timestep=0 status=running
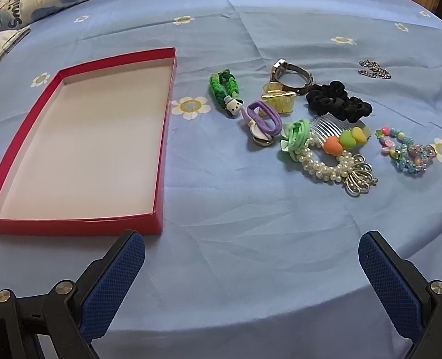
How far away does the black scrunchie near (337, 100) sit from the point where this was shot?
Roughly 24.5 cm.
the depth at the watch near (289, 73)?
I'd say 34.1 cm.
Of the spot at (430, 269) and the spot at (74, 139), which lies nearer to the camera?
The spot at (430, 269) is closer.
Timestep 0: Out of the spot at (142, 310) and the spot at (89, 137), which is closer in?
Pretty sure it's the spot at (142, 310).
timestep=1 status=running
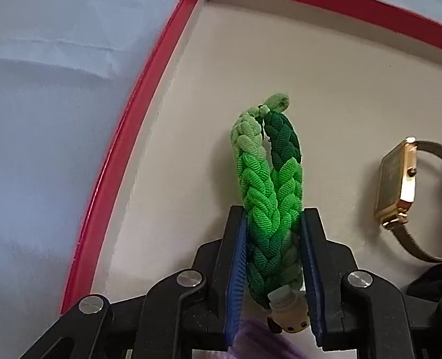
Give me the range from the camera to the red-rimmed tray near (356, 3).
Approximately 15.3 cm.
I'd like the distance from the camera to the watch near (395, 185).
Around 12.2 cm.
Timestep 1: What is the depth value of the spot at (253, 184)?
11.9 cm, roughly.
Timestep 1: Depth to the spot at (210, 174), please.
13.9 cm, roughly.
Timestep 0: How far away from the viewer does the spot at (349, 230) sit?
Looks like 19.0 cm.
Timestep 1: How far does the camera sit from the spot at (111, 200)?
11.9 cm from the camera.
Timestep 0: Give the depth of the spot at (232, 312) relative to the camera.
16.0 cm from the camera.
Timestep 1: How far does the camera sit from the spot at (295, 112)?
Depth: 15.0 cm.
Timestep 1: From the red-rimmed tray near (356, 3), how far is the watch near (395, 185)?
About 10.7 cm.
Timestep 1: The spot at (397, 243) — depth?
Its depth is about 13.1 cm.
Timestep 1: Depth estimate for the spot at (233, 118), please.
It's 14.8 cm away.
